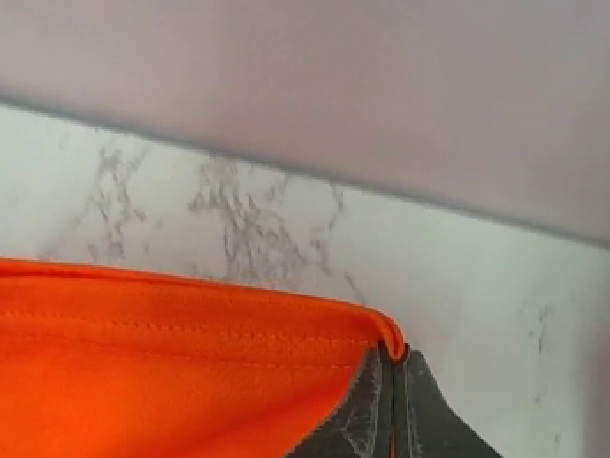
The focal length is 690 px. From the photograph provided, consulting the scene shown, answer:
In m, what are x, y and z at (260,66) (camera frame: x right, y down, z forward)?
(-0.012, -0.048, 0.214)

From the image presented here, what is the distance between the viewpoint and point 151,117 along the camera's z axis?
263 mm

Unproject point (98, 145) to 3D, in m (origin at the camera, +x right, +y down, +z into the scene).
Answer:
(-0.075, -0.030, 0.269)

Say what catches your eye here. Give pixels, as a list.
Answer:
- hemmed cloth (393, 358)

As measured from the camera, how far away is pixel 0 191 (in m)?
0.261

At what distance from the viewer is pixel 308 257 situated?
0.260 metres

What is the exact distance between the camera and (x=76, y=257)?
255 mm

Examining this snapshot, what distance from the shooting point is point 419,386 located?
0.117 meters

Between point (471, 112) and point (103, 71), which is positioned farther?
point (103, 71)

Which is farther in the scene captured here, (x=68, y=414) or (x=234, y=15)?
(x=68, y=414)

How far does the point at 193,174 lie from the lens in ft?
0.878

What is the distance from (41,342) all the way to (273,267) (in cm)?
8.0

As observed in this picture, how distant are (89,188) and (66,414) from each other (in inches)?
3.26

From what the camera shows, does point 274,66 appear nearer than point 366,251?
Yes

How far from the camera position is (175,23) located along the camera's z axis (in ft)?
0.672

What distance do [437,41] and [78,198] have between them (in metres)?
0.146

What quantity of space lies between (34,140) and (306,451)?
0.692ft

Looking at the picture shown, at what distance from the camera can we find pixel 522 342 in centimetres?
25.3
